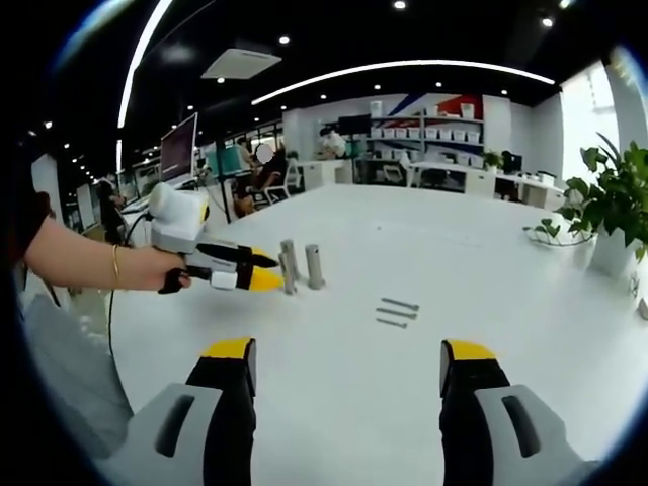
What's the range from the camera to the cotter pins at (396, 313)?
25.3cm
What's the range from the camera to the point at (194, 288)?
32.1cm
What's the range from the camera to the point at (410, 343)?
20.7cm
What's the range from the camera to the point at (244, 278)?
24.2cm
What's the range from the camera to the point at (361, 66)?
298.5cm
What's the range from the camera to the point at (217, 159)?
155.9cm
